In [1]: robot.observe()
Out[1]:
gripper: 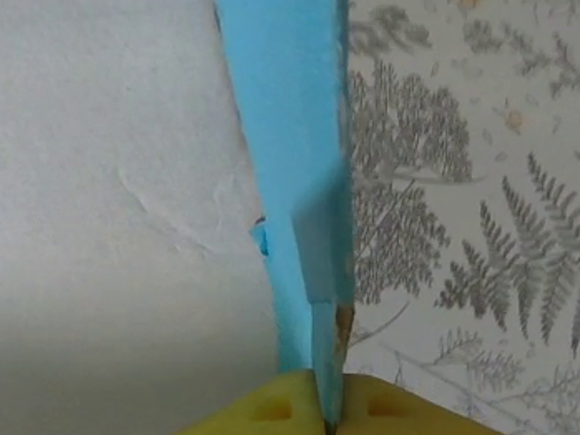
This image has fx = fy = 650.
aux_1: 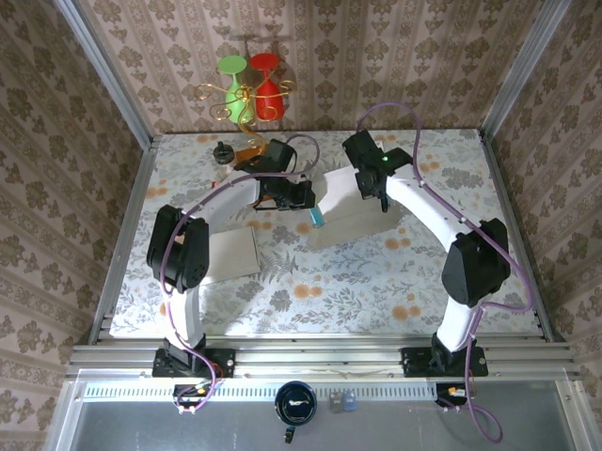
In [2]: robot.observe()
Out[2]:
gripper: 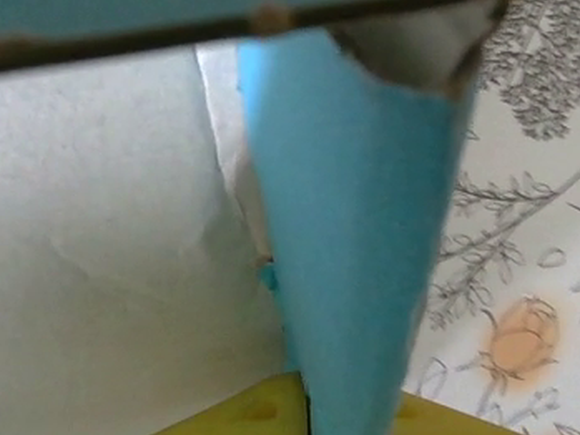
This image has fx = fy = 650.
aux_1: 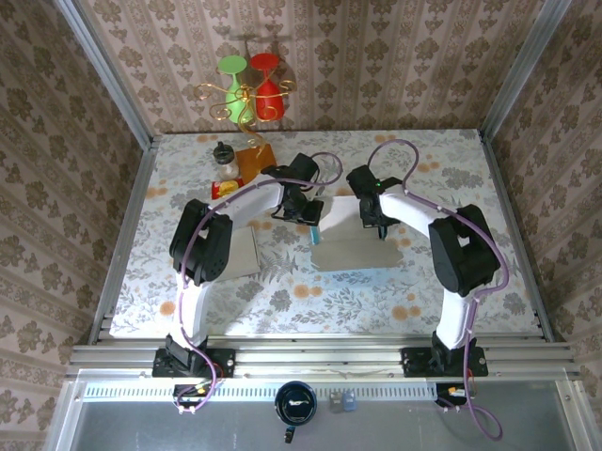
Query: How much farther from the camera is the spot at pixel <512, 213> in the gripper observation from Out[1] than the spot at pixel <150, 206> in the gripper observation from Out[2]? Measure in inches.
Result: 7.2 inches.
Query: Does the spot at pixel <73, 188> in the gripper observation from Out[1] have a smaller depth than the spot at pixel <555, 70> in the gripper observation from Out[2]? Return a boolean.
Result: True
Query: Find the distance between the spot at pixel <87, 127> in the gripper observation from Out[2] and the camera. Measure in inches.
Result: Around 4.9 inches.
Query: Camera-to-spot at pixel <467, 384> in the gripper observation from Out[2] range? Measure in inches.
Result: Around 5.9 inches.
